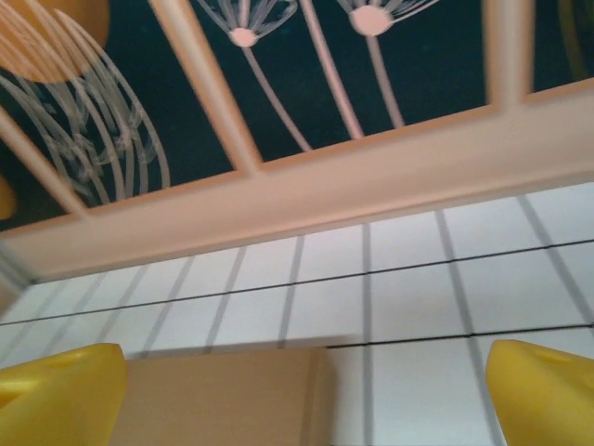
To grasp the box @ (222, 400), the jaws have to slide left.
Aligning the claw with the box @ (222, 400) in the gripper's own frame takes 2.8 inches left and 8.6 inches down.
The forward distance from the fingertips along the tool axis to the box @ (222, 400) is 6.2 inches.
